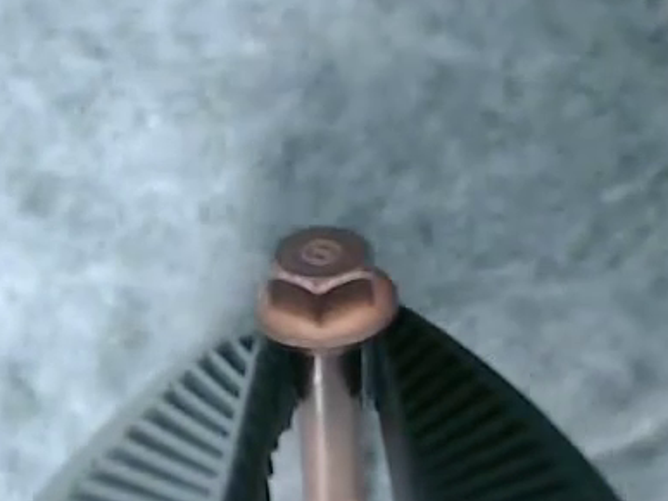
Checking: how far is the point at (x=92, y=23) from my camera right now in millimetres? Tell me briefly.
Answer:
115 millimeters.
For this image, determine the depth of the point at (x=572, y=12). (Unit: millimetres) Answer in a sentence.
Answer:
Its depth is about 108 millimeters.
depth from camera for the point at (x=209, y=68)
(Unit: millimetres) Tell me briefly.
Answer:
About 116 millimeters.
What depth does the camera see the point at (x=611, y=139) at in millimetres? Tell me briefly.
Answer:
Close to 117 millimeters.
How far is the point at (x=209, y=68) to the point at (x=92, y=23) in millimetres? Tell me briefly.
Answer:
Somewhere around 18 millimeters.
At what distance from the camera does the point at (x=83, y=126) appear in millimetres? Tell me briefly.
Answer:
About 122 millimeters.
